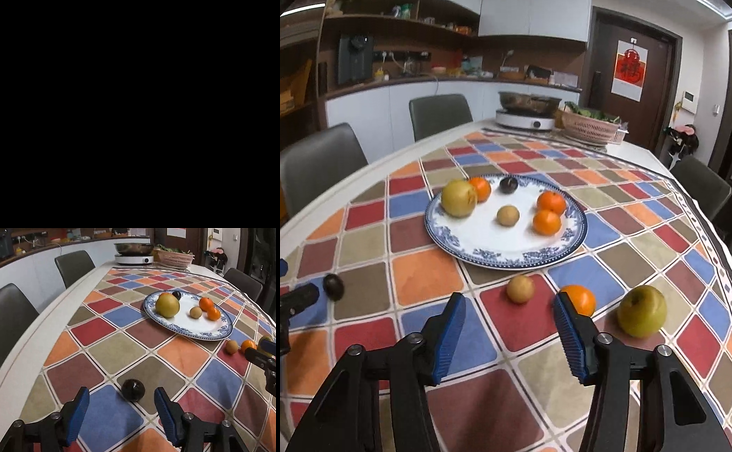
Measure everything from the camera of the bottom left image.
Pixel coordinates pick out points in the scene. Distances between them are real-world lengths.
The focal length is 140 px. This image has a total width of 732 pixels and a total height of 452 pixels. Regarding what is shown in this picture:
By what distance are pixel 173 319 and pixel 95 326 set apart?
0.159m

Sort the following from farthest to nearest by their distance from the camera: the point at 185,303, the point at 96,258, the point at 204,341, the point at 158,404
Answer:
1. the point at 96,258
2. the point at 185,303
3. the point at 204,341
4. the point at 158,404

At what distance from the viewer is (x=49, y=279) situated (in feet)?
2.974

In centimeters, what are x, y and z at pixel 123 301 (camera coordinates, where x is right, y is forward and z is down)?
(-3.6, 34.1, -9.8)

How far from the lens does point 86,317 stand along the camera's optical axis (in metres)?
0.285

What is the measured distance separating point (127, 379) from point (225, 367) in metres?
0.162

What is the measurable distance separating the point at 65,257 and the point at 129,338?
801 millimetres

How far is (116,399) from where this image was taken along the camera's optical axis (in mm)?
150

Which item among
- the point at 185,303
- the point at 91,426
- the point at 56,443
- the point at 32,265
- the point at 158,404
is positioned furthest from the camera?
the point at 32,265

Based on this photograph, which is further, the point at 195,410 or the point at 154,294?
the point at 154,294

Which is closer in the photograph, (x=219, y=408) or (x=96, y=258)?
(x=219, y=408)

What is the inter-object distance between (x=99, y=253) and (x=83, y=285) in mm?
1613

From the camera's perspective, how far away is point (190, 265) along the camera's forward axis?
99.0 cm

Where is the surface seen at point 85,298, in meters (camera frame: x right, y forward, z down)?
(-0.146, 0.362, -0.121)

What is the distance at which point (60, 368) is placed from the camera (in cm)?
17.9

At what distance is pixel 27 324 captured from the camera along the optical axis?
536 mm

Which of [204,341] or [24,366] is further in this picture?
[204,341]

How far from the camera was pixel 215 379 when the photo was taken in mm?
174

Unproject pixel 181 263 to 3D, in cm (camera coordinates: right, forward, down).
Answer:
(26.9, 70.3, -46.6)

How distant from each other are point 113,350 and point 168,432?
0.515 ft

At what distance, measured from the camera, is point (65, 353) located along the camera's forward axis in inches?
8.01

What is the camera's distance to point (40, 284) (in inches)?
31.44

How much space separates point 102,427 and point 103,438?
0.013 meters
